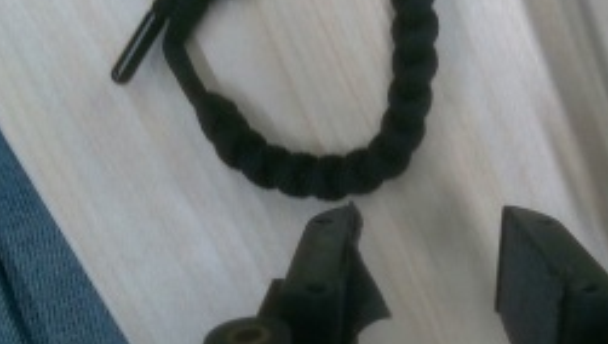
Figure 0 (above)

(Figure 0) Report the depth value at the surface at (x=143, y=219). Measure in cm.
14.2 cm

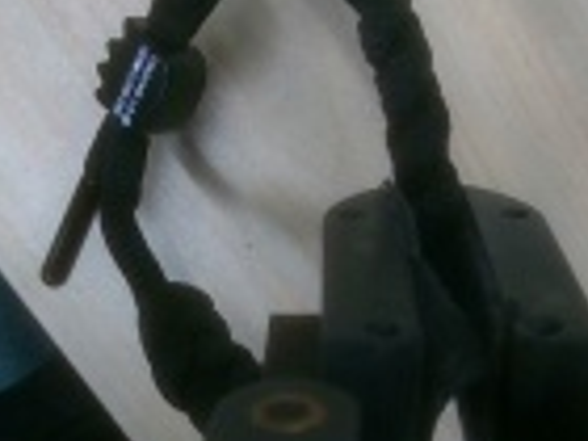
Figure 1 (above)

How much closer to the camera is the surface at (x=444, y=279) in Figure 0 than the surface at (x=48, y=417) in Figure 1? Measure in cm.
20.4 cm

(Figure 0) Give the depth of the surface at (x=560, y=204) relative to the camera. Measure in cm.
12.3 cm

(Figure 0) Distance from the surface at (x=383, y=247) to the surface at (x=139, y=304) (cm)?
6.8 cm

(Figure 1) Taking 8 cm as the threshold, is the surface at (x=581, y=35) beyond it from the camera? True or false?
true

